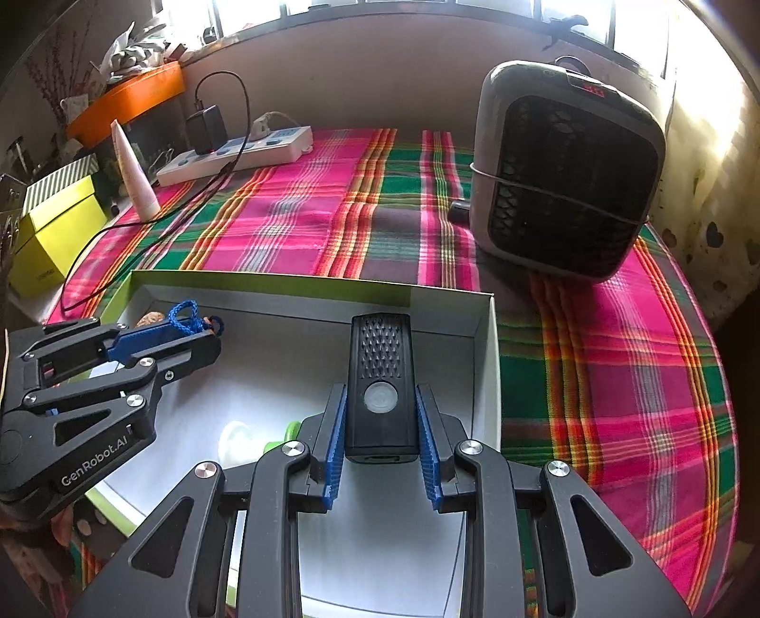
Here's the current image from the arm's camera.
How far apart are the grey heater seen at (x=568, y=161) and the power strip seen at (x=280, y=147) in real space, point to point?
approx 0.301 meters
Give your best guess for how wide the round button seen at (x=381, y=398) is.
About 0.013 meters across.
The power strip and the grey heater: which one is nearer to the camera?
The grey heater is nearer the lens.
Tell me the distance from the viewpoint to the round button seen at (x=381, y=398).
0.108 meters or so.
